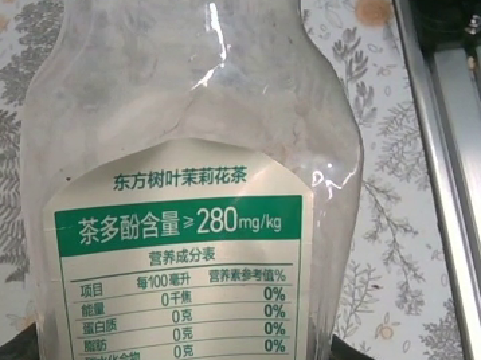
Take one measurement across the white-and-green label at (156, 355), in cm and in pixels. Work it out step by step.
Physical size ≈ 4.3 cm
Edges: (63, 355), (305, 355)
Size in the image = 305 − 63 = 242 px
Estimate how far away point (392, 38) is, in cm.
40.3
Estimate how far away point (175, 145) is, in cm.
8.0
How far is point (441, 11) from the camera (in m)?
0.39
